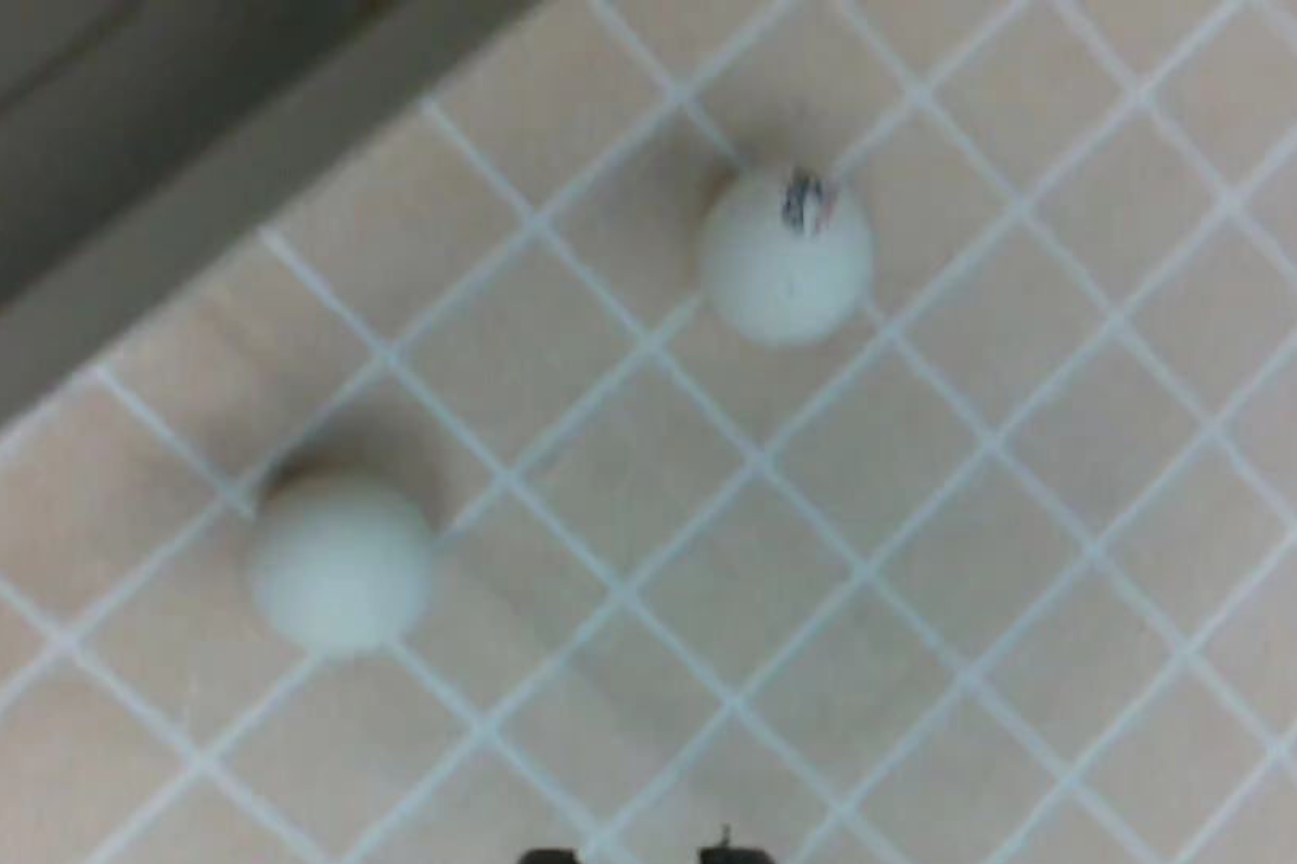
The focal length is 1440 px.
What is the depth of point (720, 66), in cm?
34.3
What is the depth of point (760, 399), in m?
0.346
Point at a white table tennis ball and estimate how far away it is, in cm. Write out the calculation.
Location: (784, 258)
Endpoints: (786, 170), (786, 345)
Span in the image = 345 − 170 = 175 px
Physical span ≈ 3.7 cm
Distance from the camera = focal length × physical span ÷ span in the image = 1440 × 3.7 ÷ 175 = 30.4 cm
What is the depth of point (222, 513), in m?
0.313
